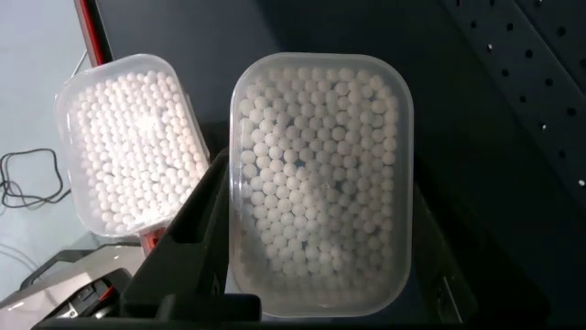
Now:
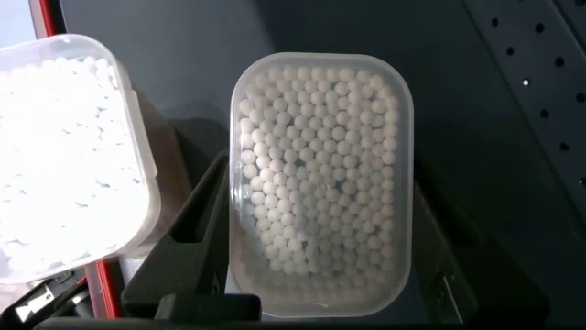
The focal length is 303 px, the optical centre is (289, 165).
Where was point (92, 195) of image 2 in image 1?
[163, 173]
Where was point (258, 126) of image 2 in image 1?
moved
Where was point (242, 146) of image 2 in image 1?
moved
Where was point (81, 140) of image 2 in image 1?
[151, 133]
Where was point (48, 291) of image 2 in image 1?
[71, 308]
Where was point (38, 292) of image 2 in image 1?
[63, 310]
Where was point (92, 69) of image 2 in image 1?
[154, 79]
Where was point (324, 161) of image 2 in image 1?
moved
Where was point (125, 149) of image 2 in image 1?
[185, 138]
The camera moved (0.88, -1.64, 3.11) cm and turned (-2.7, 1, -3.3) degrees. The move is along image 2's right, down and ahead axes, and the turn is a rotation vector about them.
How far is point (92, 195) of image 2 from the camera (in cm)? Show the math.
In image 1: (163, 173)
Lens distortion: small
With the camera's turn undone = (163, 173) rotated by (2.7, -1, 3.3) degrees = (157, 151)
Parallax in x = 157 − 92 = 65 px
Pixels from centre = 157 − 289 = -132 px
Depth = (focal length × move right − pixels from centre × move ahead) ÷ parallax = (303 × 0.88 − (-132) × 3.11) ÷ 65 = (266.64 − (-410.52)) ÷ 65 = 677.16 ÷ 65 = 10.4 cm
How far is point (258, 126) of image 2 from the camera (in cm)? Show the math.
In image 1: it moved, so can't triangulate
Depth by eye ≈ 10.2 cm
